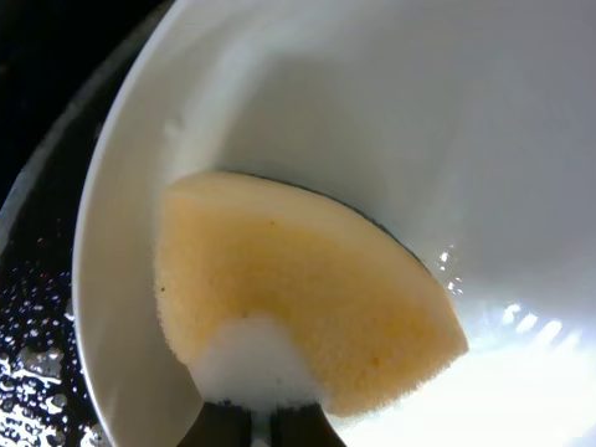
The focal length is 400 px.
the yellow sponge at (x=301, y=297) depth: 9.7cm
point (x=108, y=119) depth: 8.4cm
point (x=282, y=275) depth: 9.6cm
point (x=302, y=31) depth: 8.6cm
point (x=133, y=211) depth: 9.3cm
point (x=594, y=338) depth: 12.4cm
